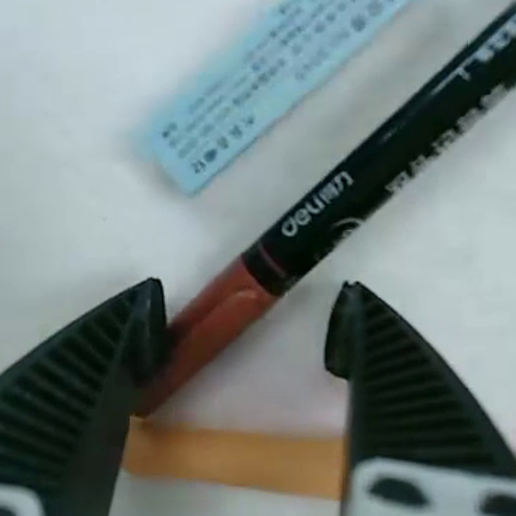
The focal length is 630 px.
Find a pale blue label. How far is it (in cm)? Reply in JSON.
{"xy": [305, 38], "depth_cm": 12.4}
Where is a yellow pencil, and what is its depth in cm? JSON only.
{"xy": [310, 460], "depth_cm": 13.8}
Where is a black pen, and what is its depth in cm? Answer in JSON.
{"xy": [409, 137], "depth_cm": 10.2}
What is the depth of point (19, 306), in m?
0.156
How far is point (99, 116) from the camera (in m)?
0.145
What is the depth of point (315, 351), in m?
0.138
